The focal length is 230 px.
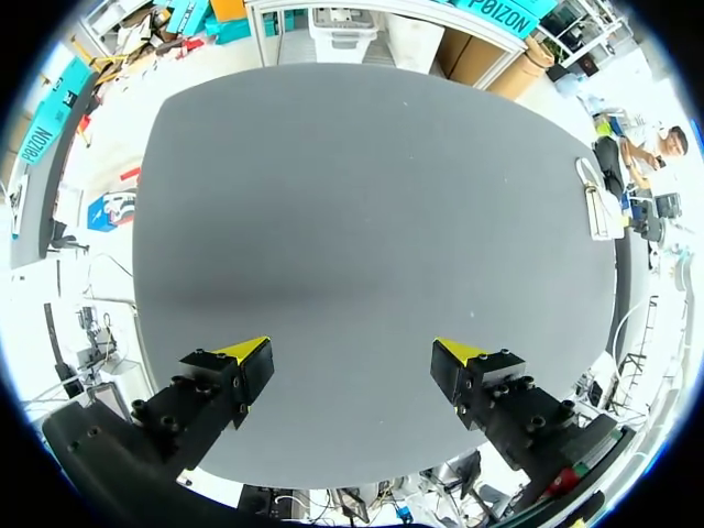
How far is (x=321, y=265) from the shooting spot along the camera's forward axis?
10.36 inches

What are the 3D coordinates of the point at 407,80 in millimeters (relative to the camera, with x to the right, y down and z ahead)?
(91, -292, 285)

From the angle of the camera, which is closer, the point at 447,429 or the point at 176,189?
the point at 176,189

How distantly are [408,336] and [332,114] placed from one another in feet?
1.003

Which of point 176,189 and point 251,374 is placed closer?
point 251,374

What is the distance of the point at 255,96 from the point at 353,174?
0.643 feet

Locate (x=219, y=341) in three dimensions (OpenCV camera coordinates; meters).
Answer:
(-0.165, 0.100, 0.245)

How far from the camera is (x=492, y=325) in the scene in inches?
11.50

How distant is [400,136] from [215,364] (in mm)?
319

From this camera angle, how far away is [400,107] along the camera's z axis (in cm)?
28.2

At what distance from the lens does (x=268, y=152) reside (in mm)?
258

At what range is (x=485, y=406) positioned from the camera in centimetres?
5.8

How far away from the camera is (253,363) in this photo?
3.51 inches

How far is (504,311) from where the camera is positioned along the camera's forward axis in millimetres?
295

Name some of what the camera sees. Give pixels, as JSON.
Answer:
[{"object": "bag", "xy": [600, 198]}]

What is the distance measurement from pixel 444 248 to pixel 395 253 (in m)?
0.069

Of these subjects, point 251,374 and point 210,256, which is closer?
point 251,374

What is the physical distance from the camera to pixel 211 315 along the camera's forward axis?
244 millimetres
